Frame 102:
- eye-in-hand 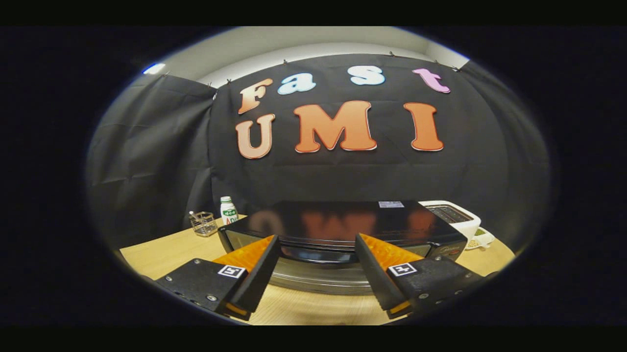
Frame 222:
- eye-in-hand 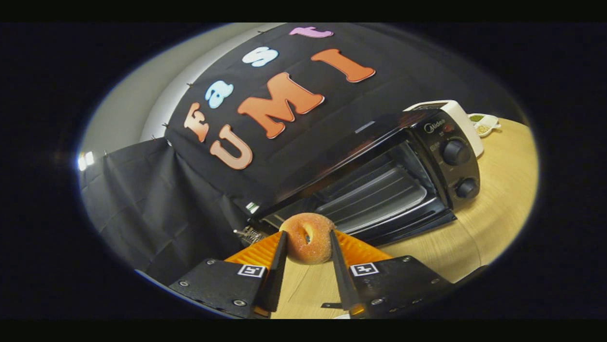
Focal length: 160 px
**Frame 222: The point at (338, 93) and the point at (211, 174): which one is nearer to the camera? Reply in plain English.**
That would be the point at (338, 93).

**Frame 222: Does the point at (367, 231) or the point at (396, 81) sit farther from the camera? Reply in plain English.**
I think the point at (396, 81).

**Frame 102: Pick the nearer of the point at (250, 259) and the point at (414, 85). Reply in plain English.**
The closer one is the point at (250, 259).

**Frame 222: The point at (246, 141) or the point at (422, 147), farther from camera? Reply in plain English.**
The point at (246, 141) is further away.

